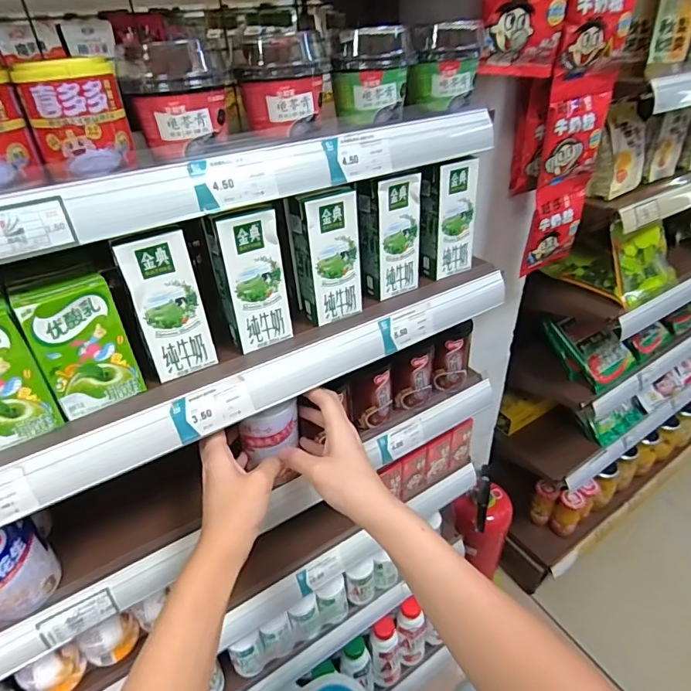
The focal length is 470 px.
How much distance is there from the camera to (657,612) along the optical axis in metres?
1.274

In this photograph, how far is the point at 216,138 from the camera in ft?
1.293

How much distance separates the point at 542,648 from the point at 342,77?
0.509m

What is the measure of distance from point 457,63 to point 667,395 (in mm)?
1106

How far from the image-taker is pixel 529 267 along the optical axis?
2.375 feet

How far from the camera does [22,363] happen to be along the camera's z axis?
35.5 centimetres

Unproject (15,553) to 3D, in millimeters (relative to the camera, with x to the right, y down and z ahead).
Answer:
(-285, 180, 408)

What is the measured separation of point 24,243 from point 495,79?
589 mm

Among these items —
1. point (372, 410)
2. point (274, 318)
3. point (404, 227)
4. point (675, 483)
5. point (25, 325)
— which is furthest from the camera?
point (675, 483)

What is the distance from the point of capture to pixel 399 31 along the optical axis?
437mm

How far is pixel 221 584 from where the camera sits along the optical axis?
0.361 meters

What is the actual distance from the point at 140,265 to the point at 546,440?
1.009 metres

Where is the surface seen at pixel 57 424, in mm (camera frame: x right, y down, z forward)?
(-236, 65, 388)

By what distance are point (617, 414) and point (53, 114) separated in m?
1.234

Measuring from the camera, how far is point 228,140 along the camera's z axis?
0.415 m

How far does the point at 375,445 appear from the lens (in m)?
0.600

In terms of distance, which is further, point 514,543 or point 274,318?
point 514,543

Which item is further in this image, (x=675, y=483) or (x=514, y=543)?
(x=675, y=483)

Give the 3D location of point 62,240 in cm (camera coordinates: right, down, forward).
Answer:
(-20.1, -7.5, 33.7)

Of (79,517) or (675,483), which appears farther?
(675,483)

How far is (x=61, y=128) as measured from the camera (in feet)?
1.078

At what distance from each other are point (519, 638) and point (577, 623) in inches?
47.82

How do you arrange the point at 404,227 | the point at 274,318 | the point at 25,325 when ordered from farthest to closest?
the point at 404,227 → the point at 274,318 → the point at 25,325
